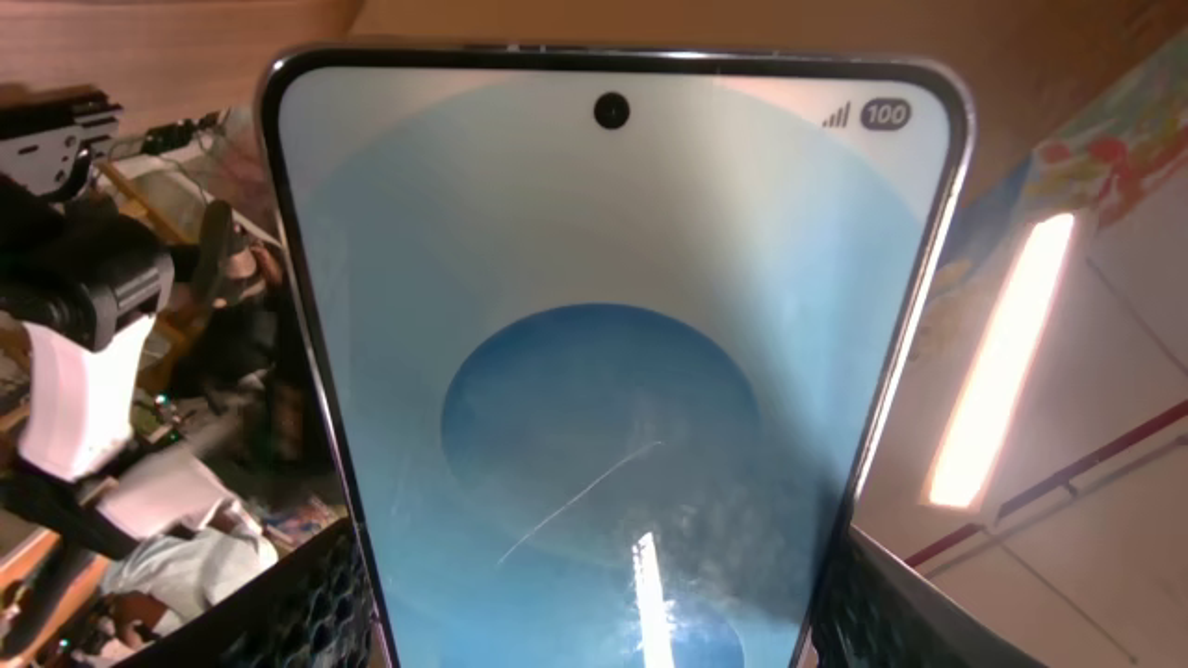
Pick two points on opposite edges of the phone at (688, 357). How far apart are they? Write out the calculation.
Actual span: about 7.0 cm
Endpoints: (310, 357), (903, 357)
Span in pixels = 903 - 310 = 593 px
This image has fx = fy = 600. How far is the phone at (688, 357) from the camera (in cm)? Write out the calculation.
Distance from the camera = focal length * actual span / span in pixels = 600 * 7.0 / 593 = 7.1 cm
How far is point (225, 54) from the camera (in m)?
0.602
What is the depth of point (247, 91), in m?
0.693
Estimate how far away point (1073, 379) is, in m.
2.074
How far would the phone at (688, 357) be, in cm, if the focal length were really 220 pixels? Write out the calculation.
Distance from the camera = focal length * actual span / span in pixels = 220 * 7.0 / 593 = 2.6 cm
